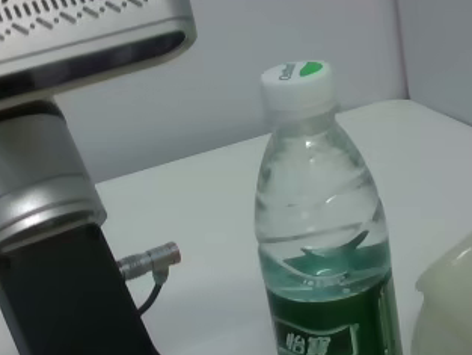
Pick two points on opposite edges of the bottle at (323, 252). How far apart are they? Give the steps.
Actual span ≈ 5.7 cm
Edges: (261, 262), (388, 243)
Span in the image = sqrt((388 - 261)^2 + (262 - 243)^2) = 128 px
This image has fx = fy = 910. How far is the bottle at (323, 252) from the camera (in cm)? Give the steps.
Distance from the camera = focal length * actual span / span in the image = 910 * 5.7 / 128 = 40.5 cm
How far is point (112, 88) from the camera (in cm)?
82.9
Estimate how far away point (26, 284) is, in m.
0.31
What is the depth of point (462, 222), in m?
0.62
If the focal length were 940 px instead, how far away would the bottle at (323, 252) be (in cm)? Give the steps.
Distance from the camera = focal length * actual span / span in the image = 940 * 5.7 / 128 = 41.9 cm
